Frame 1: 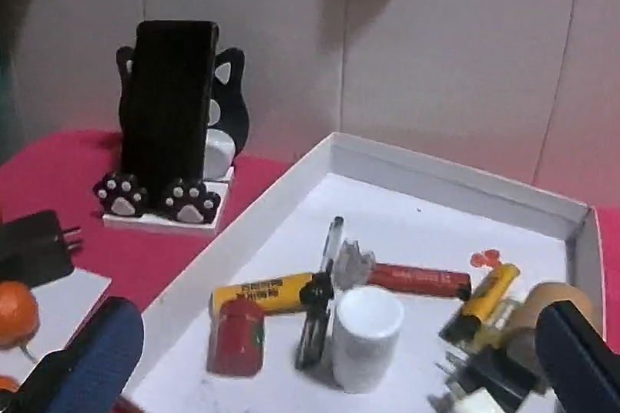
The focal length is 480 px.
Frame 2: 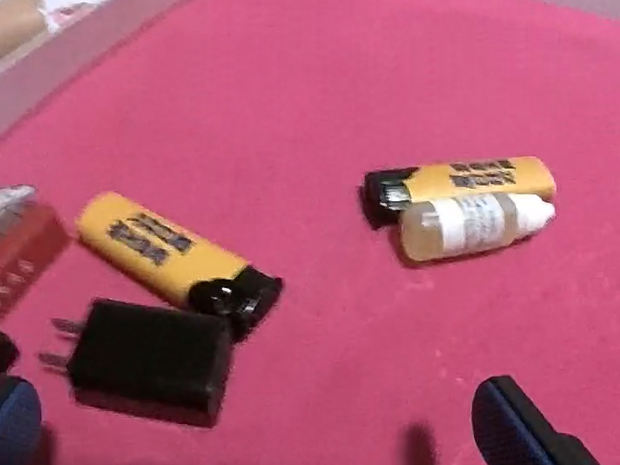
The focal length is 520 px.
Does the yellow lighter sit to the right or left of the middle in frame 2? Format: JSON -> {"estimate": "left"}
